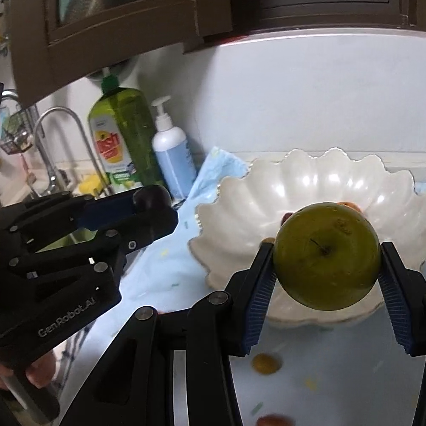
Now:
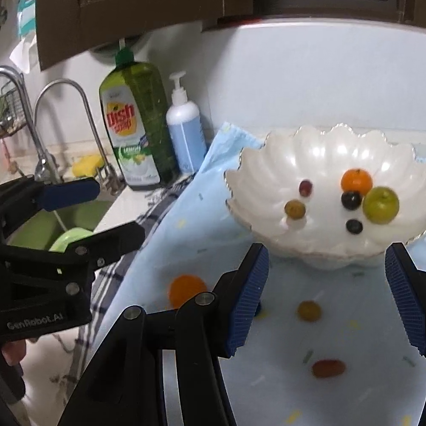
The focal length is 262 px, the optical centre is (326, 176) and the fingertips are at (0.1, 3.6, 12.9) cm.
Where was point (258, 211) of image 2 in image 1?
[232, 248]
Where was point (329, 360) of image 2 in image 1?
[276, 418]
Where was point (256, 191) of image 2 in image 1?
[234, 225]
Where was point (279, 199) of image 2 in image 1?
[258, 235]
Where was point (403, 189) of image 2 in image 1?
[399, 225]
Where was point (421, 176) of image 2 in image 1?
[419, 211]
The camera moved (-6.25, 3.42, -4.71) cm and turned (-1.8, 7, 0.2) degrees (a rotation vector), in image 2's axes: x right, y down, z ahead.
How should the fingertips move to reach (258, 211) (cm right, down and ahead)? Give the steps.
In image 1: (232, 248)
Lens distortion: too large to triangulate
Depth ≈ 33.5 cm
Right of the camera ≈ -8.9 cm
Down from the camera ≈ 4.5 cm
Offset = (right, down, depth) - fingertips = (-8.9, 4.5, 33.5) - (0.1, 3.6, 12.9) = (-9.0, 0.9, 20.6) cm
If I closed now, would that point be between the fingertips? no
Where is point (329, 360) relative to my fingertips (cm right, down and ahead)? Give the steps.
In image 1: (276, 418)
Lens distortion: too large to triangulate
Depth ≈ 19.2 cm
Right of the camera ≈ 0.2 cm
Down from the camera ≈ 16.4 cm
Offset = (right, down, depth) - fingertips = (0.2, 16.4, 19.2) - (0.1, 3.6, 12.9) = (0.1, 12.8, 6.3) cm
If I closed now, would that point be between the fingertips? no
